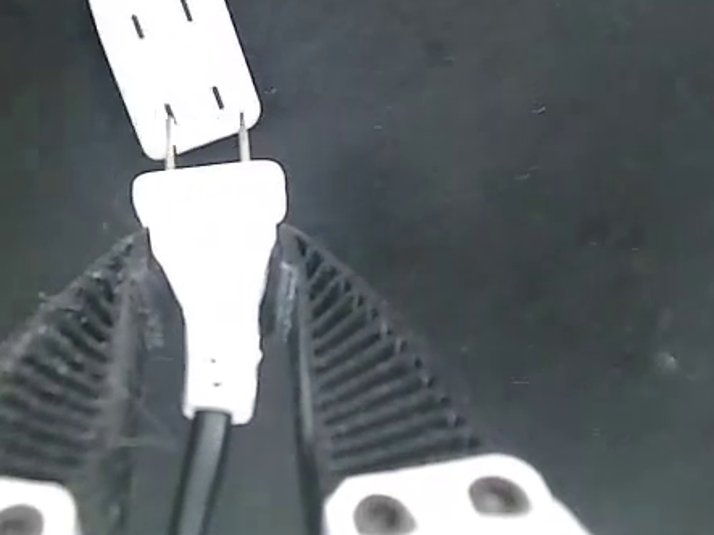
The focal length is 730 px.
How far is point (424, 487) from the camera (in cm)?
7.6
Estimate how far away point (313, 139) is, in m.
0.199
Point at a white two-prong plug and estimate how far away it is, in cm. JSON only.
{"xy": [211, 268], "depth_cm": 12.2}
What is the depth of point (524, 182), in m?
0.212
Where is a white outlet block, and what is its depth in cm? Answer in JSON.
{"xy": [168, 34], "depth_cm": 16.9}
